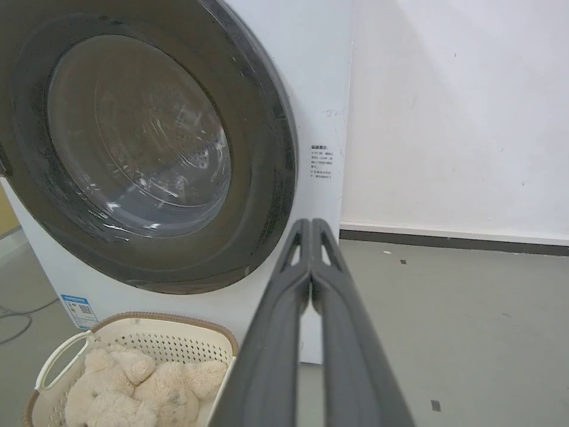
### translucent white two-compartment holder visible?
no

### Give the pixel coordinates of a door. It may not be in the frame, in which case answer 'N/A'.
column 135, row 136

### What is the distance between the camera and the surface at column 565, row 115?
Roughly 72.3 cm from the viewpoint.

